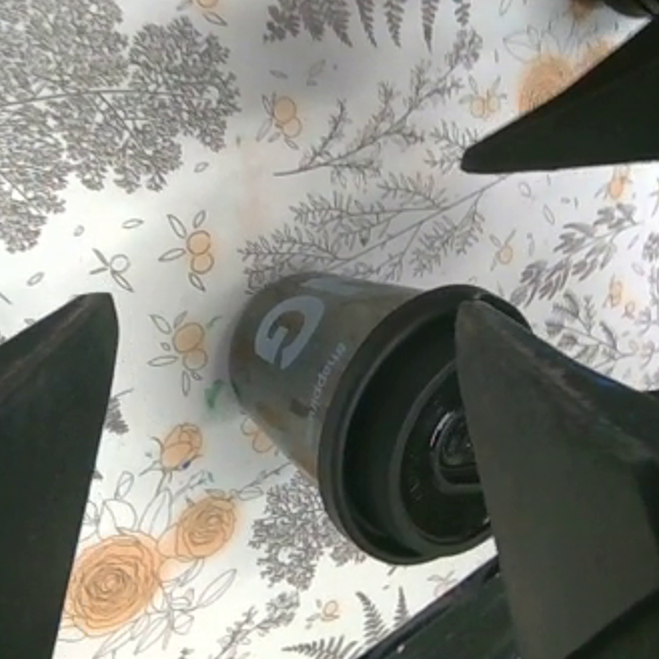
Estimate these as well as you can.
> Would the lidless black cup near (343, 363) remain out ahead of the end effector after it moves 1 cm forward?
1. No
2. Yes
2
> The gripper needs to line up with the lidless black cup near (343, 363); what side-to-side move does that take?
1.6 cm to the right
